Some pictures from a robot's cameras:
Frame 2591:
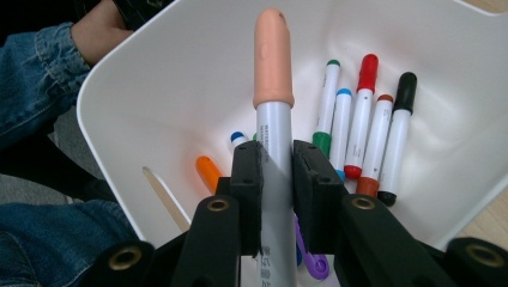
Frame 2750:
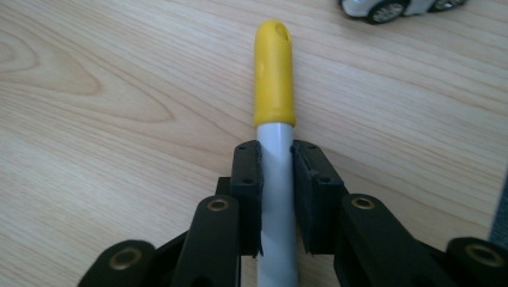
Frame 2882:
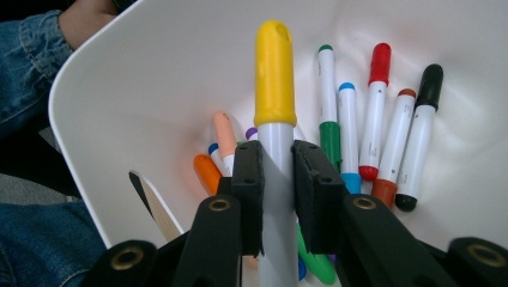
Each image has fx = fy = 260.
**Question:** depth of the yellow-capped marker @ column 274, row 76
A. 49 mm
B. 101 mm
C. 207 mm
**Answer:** B

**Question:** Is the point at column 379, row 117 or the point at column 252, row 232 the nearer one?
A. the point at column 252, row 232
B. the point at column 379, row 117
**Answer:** A

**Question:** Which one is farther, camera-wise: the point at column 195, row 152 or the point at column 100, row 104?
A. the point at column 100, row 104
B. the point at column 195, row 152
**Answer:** B

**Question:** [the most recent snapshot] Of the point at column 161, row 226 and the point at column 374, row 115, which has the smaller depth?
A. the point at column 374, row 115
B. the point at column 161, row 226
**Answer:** B

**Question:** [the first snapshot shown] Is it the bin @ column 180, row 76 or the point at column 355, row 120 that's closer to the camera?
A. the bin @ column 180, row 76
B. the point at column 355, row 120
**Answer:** A

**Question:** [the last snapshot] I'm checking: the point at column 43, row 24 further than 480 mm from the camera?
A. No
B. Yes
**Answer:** A

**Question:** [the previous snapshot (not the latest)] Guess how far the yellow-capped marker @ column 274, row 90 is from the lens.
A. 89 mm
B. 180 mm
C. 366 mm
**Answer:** A

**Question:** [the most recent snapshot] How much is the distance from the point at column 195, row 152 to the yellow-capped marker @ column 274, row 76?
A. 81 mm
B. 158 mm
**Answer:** B

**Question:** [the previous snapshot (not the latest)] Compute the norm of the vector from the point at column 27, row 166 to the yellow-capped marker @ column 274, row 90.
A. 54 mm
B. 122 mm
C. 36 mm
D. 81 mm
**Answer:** B

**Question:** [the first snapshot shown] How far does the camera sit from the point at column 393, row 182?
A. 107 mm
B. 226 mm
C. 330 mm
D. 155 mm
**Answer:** B

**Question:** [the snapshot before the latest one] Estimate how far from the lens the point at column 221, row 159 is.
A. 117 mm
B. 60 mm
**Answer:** A

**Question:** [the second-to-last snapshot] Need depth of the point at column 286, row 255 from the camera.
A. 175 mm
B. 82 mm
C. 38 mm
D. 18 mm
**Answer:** B

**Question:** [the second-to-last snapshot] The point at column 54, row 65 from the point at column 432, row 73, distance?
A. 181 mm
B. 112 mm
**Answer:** A

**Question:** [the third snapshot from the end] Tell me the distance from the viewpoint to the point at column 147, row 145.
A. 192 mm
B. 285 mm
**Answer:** A

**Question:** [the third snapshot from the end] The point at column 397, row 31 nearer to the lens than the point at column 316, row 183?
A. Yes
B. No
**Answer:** B

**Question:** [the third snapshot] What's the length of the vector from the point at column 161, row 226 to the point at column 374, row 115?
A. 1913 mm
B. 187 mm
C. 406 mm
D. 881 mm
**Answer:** B

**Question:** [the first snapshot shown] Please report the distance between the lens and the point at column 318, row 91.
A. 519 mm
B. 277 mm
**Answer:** B

